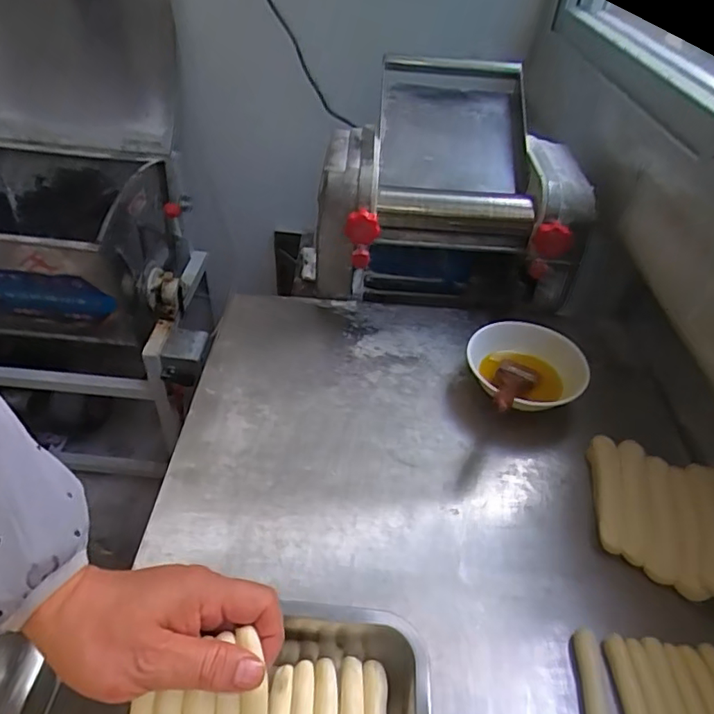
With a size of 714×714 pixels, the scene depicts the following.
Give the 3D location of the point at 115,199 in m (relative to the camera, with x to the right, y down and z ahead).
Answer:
(-0.494, -0.321, 1.094)

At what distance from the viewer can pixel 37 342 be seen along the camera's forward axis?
1.100 metres

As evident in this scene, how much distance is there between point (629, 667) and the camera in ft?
1.491

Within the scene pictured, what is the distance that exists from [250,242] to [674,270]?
3.681 ft

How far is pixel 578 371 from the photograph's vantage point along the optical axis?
2.257 feet

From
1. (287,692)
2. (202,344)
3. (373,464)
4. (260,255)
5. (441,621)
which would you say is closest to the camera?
(287,692)

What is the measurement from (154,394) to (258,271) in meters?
0.513

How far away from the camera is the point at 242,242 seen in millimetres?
1489

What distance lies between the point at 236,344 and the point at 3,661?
0.405m

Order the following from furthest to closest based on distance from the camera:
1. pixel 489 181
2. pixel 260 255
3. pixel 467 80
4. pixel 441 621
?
pixel 260 255
pixel 467 80
pixel 489 181
pixel 441 621

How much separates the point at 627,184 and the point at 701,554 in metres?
0.494

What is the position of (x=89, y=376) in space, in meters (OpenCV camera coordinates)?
(-0.577, 0.041, 1.155)

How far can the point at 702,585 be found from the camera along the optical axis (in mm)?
500

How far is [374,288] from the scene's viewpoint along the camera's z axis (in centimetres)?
91.6

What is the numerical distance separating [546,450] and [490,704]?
11.52 inches

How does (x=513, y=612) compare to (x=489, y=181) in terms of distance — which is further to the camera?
(x=489, y=181)

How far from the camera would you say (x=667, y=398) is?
70.9 centimetres

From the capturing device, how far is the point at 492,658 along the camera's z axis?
1.510 feet

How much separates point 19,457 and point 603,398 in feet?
2.180

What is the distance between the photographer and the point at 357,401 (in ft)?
2.204

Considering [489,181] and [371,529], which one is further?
[489,181]

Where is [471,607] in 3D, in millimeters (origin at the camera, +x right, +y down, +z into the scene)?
(105, 231, 492)

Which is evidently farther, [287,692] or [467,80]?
[467,80]
